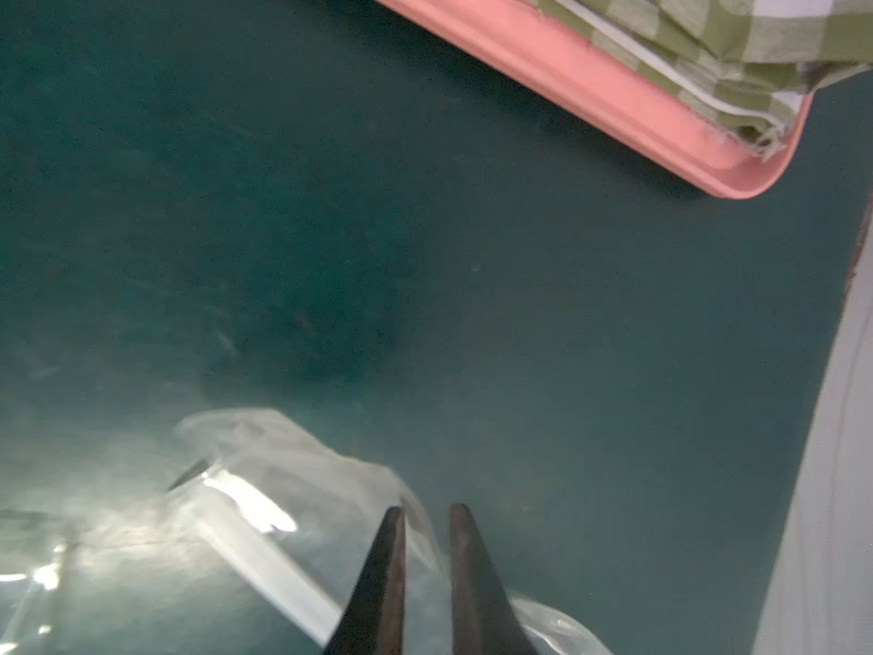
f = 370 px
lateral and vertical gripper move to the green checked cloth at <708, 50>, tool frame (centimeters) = right by 11.3, then up by 11.2
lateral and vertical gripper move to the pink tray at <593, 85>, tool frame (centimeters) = right by 6.1, then up by 9.9
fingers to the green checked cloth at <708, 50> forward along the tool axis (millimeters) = 115
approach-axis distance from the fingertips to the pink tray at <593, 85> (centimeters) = 9.5
